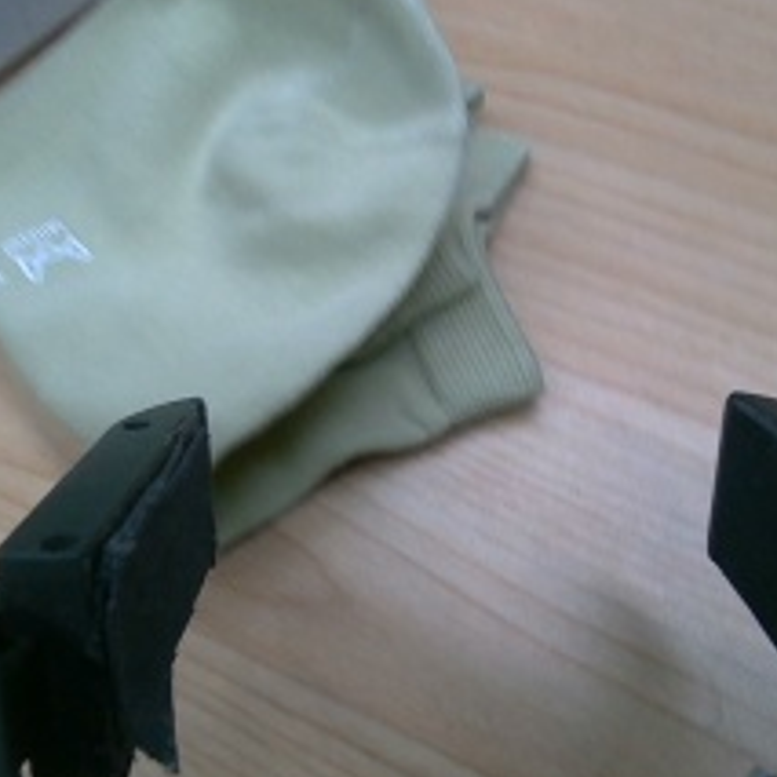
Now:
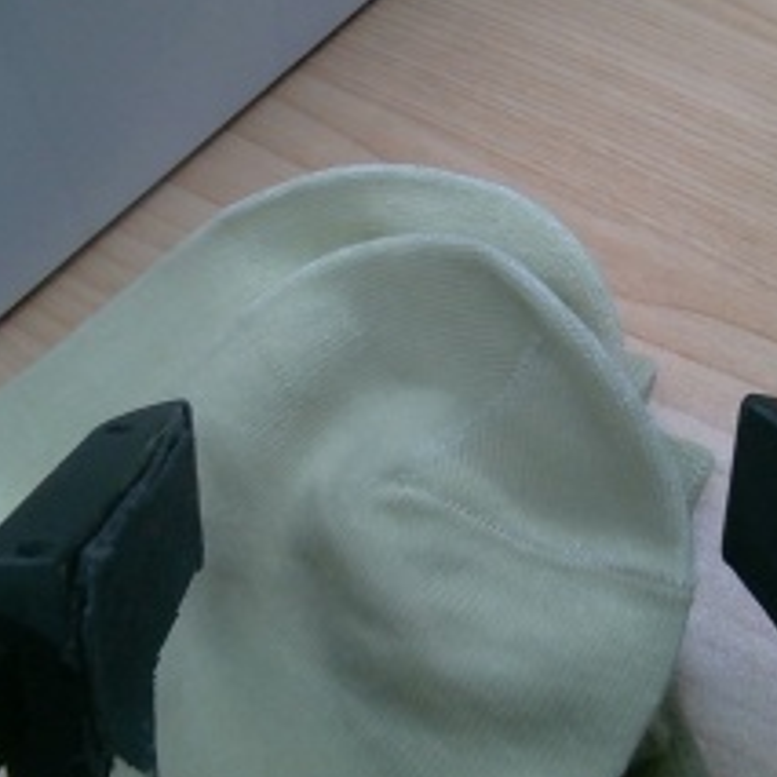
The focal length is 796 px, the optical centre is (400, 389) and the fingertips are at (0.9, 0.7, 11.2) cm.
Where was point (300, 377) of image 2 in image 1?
[199, 70]
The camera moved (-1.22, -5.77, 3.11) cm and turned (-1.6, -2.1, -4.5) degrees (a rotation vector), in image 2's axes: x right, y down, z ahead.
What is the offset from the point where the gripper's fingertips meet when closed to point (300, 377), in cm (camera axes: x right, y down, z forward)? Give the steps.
In image 1: (199, 70)
Lens distortion: small
Corrected for the turn = (199, 70) rotated by (1.6, 2.1, 4.5) degrees = (254, 33)
Shift in y = 33 - 377 = -344 px
Pixels from centre = 33 - 389 = -356 px
Depth = (focal length * move down - pixels from centre * move ahead) / shift = (796 * (-5.77) - (-356) * 3.11) / (-344) = (-4592.92 - (-1107.16)) / (-344) = -3485.76 / (-344) = 10.1 cm
Right of the camera = (x - centre x) * depth / focal length = (300 - 400) * 10.1 / 796 = -1.3 cm
Down from the camera = (y - centre y) * depth / focal length = (377 - 389) * 10.1 / 796 = -0.2 cm
Offset = (right, down, depth) - fingertips = (-1.3, -0.2, 10.1) - (0.9, 0.7, 11.2) = (-2.2, -0.9, -1.1) cm
Is that point where the fingertips would close? maybe
